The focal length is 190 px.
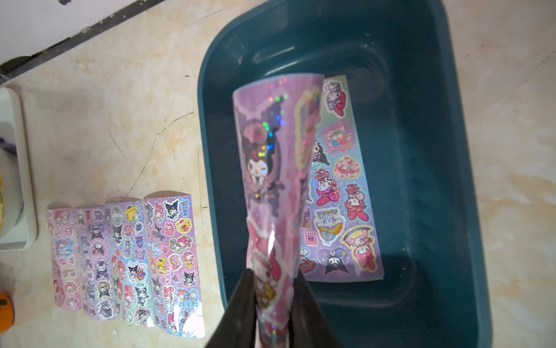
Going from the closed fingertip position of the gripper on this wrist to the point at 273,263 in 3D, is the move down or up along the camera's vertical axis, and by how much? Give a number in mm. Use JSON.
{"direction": "up", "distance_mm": 20}

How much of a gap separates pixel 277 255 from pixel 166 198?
233 mm

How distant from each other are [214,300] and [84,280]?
0.261 m

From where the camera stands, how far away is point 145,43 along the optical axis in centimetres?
26.8

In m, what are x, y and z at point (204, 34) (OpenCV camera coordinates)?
(-0.079, -0.148, 0.233)

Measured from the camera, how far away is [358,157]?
17.3 cm

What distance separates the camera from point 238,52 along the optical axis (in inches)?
6.50

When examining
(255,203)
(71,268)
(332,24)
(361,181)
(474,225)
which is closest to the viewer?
(255,203)

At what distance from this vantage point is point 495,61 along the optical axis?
0.458 ft

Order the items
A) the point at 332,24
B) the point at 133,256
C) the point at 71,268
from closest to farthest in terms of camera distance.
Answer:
the point at 332,24
the point at 133,256
the point at 71,268

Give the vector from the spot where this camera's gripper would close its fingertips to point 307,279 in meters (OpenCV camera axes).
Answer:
(0.035, 0.052, 0.097)

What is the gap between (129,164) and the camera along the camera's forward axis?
28.6 cm

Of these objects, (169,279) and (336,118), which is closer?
(336,118)

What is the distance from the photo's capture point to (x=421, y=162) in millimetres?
138

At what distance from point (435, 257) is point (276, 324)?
128 mm

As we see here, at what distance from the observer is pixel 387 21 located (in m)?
0.139

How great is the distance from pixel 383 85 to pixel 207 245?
245mm

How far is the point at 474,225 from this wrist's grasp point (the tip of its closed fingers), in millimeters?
103

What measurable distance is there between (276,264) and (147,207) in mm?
267

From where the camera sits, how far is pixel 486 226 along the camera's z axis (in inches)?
5.72

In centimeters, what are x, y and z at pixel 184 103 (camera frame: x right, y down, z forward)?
(-10.9, -7.5, 24.7)

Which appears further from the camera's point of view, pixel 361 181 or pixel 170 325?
pixel 170 325

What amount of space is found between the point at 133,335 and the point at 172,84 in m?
0.349

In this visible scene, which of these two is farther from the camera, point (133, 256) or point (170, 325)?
point (133, 256)

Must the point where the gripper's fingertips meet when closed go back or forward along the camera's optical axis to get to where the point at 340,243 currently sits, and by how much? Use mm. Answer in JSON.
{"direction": "forward", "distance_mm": 82}

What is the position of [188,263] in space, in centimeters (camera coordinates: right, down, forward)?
(-10.6, 11.4, 25.0)

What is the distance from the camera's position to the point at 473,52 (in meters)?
0.144
